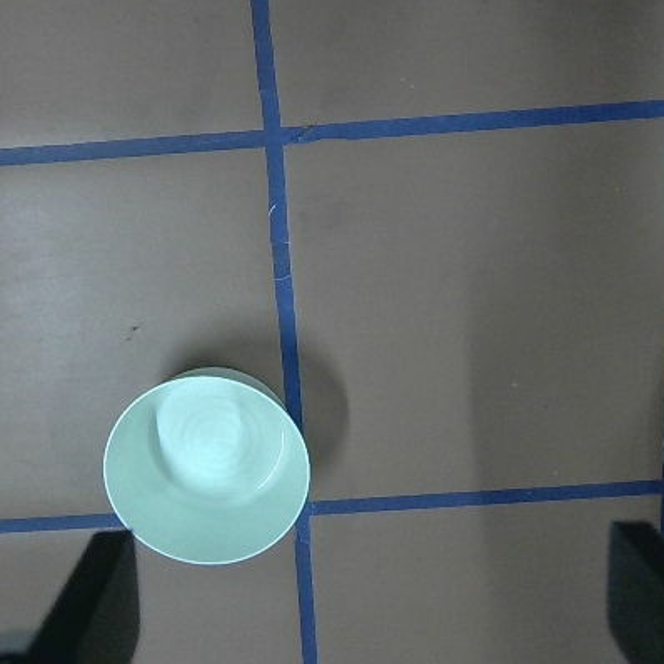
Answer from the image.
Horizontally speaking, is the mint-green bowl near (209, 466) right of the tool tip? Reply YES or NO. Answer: NO
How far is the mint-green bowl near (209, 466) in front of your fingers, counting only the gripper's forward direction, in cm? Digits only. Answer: 32.0
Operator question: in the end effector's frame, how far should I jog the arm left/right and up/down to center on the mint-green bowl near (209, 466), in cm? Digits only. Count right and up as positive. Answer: -7.7, -10.6
